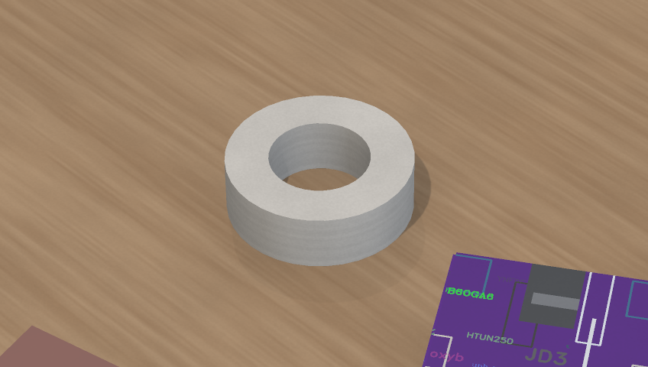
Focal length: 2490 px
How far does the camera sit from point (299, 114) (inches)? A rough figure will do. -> Roughly 31 inches.
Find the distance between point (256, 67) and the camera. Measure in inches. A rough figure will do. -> Roughly 33 inches.
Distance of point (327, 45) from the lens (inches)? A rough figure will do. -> Roughly 33 inches.
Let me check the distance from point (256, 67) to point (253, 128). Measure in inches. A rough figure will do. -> Roughly 2 inches.
